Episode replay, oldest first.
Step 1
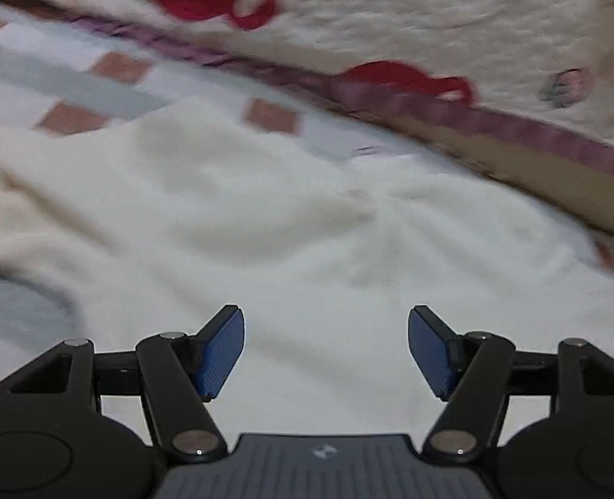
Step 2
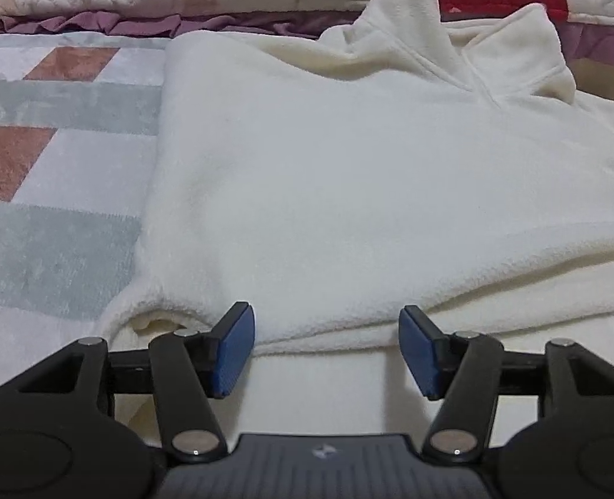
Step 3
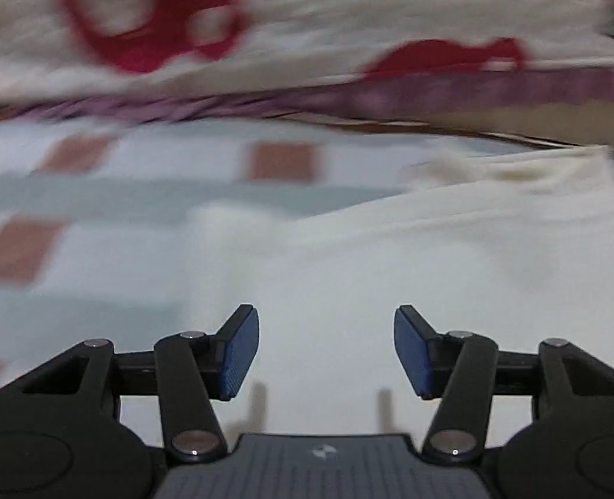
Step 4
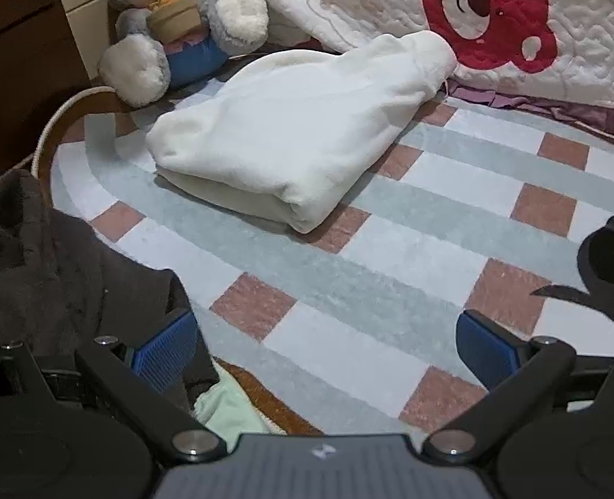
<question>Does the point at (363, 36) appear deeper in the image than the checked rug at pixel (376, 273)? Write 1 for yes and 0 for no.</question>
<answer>1</answer>
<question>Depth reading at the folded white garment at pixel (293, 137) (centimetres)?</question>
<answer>47.0 cm</answer>
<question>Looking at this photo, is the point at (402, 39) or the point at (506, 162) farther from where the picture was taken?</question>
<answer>The point at (402, 39)</answer>
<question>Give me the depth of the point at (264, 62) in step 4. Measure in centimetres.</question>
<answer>61.8 cm</answer>
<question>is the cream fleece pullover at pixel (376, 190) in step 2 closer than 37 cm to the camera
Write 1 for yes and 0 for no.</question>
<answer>1</answer>
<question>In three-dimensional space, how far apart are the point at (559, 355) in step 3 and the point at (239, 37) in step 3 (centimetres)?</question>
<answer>40.4 cm</answer>
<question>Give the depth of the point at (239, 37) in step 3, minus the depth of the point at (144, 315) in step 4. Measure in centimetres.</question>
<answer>6.8 cm</answer>
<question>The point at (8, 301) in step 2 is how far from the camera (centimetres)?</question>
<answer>16.7 cm</answer>
